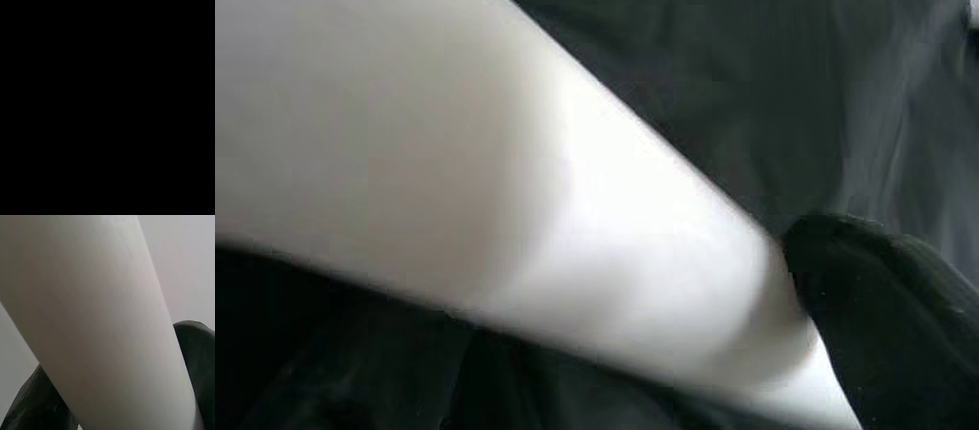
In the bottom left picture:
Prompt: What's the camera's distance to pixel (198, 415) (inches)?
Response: Around 2.5 inches.

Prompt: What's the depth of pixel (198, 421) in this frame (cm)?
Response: 6.4 centimetres, roughly.

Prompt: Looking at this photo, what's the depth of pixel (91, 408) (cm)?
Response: Close to 5.8 centimetres.

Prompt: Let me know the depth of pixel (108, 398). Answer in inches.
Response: Estimated at 2.2 inches.

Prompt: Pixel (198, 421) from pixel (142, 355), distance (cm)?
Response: It comes to 2.7 centimetres.

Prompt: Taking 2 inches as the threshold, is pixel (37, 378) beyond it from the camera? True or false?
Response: true

